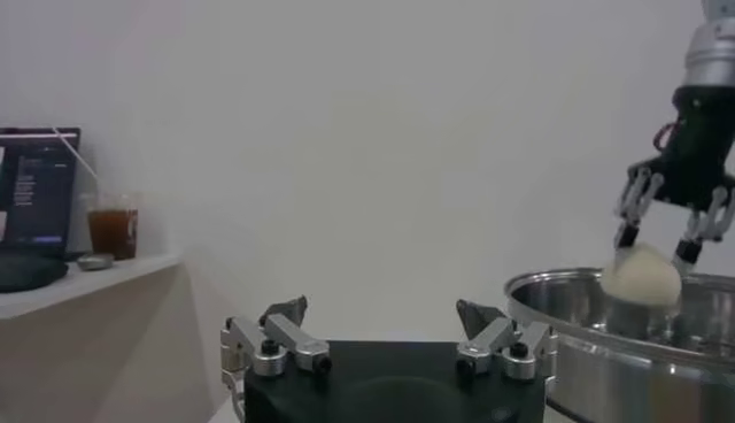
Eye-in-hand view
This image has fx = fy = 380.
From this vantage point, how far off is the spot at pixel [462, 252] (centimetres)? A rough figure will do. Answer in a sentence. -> The camera sees the spot at pixel [462, 252] at a depth of 68 centimeters.
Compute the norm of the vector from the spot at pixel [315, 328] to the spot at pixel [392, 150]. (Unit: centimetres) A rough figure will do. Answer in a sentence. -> The real-world distance between the spot at pixel [315, 328] and the spot at pixel [392, 150] is approximately 36 centimeters.
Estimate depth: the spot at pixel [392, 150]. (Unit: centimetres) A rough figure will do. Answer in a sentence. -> The estimated depth of the spot at pixel [392, 150] from the camera is 68 centimeters.
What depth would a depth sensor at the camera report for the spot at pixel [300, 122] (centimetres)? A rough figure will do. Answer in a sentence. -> The camera sees the spot at pixel [300, 122] at a depth of 69 centimeters.
